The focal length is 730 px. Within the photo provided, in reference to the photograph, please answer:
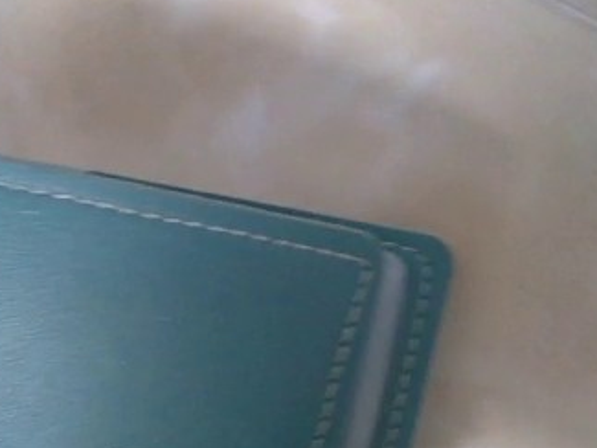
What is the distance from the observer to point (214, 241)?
0.102 metres

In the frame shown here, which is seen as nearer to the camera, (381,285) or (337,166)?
(381,285)

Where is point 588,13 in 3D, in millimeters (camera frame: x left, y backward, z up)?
(-42, -112, 30)

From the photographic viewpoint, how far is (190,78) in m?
0.141

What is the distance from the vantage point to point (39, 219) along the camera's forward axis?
101mm

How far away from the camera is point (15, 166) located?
0.100 meters

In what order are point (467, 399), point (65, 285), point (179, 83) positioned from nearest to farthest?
point (65, 285) → point (467, 399) → point (179, 83)

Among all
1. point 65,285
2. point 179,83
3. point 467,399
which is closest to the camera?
point 65,285

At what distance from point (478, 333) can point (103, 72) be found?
0.294 feet

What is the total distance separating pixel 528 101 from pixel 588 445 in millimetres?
54

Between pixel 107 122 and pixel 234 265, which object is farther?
pixel 107 122

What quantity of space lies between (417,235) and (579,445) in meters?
0.042

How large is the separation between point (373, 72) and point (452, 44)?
0.013 m

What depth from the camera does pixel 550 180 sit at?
11.5 centimetres

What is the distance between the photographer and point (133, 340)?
0.102m

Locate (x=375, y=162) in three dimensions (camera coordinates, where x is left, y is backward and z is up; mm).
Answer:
(-13, -126, 10)

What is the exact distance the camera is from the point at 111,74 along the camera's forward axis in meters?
0.148

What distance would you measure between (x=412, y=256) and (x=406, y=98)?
3.0 cm

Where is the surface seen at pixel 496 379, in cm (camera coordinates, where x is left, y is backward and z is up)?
(-3.2, -11.9, -2.6)

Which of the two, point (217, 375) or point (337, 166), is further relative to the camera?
point (337, 166)

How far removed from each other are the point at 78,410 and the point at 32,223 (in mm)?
28

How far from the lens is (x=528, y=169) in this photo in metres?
0.116

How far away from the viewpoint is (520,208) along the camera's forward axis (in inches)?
4.60
